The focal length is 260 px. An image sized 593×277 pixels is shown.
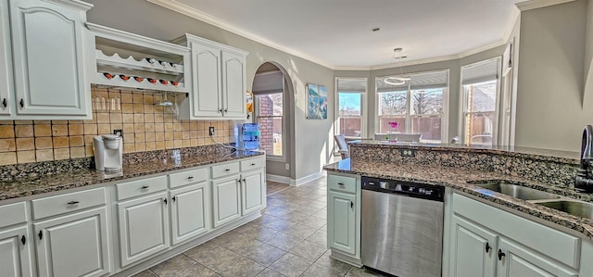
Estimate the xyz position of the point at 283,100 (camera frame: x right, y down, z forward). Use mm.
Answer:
(-272, -769, 5215)

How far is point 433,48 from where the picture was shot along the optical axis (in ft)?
15.6

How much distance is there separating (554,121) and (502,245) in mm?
2326

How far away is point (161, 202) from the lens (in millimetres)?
2334

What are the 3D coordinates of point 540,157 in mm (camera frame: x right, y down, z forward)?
(1727, 138, 1823)

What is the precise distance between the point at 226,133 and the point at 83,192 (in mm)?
1888

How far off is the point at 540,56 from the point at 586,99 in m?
0.61

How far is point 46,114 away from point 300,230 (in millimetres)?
2584

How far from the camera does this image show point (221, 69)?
3.08m

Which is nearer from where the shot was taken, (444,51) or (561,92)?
(561,92)

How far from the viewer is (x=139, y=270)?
2.27 metres

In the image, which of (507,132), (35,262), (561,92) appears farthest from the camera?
(507,132)

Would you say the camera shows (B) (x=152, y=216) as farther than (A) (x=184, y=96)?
No

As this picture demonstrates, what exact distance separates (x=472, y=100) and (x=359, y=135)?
2.43m

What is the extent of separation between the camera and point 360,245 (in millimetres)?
2260

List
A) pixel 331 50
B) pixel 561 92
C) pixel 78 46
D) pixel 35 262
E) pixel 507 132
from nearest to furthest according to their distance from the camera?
1. pixel 35 262
2. pixel 78 46
3. pixel 561 92
4. pixel 507 132
5. pixel 331 50

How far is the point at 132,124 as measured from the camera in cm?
261

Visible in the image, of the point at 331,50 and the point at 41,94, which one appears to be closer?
the point at 41,94

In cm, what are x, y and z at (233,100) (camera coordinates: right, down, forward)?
(-79, -48, 327)

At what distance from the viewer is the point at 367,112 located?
20.9 ft

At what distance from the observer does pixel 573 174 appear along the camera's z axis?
1.69 metres

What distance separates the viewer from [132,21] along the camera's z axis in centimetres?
260

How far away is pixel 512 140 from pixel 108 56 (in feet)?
14.7
